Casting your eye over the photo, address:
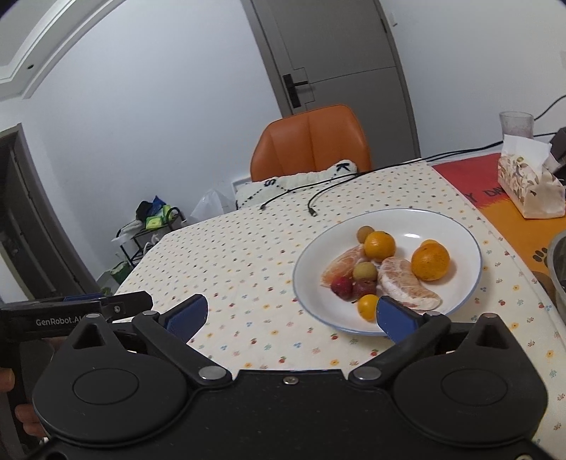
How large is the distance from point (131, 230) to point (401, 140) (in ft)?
7.071

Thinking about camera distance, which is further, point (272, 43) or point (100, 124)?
point (100, 124)

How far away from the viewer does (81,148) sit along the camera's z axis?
171.1 centimetres

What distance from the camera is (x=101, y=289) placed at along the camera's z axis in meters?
2.231

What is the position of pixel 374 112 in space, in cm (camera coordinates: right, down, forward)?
(55.4, -81.3, 157.1)

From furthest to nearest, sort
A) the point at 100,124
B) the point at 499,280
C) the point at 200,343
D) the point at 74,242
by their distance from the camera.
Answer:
the point at 74,242 → the point at 100,124 → the point at 200,343 → the point at 499,280

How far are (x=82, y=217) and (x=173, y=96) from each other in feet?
5.193

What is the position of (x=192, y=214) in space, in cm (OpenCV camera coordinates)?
(-66.8, -13.6, 171.0)

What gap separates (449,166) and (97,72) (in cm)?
242.2

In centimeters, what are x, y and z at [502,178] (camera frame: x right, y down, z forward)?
(37.3, -9.9, 35.0)

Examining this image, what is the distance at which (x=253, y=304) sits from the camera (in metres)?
0.325

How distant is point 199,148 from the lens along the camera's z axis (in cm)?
175.1

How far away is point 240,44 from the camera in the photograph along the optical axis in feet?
4.547

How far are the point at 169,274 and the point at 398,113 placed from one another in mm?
1703

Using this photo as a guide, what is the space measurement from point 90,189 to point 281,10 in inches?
85.57

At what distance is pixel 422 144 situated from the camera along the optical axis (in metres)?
1.563

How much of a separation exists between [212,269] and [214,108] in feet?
5.069

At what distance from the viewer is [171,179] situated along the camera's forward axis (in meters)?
1.865

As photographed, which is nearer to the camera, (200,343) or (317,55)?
(200,343)

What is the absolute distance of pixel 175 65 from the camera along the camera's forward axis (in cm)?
144.3

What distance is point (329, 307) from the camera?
265 millimetres

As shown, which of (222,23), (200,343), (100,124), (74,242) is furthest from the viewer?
(74,242)

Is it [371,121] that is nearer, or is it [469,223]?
[469,223]
